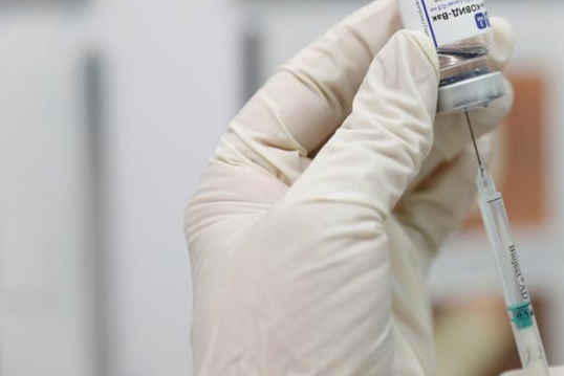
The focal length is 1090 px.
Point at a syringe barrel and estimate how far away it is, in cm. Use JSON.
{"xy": [503, 251], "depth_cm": 22.4}
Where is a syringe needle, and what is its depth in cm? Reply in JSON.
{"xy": [473, 140], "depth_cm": 23.1}
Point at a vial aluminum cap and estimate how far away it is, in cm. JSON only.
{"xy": [470, 93], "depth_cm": 21.9}
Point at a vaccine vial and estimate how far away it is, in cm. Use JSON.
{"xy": [448, 19], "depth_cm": 21.3}
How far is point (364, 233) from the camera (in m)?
0.207
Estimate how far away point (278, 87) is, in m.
0.238
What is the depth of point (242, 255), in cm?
20.9
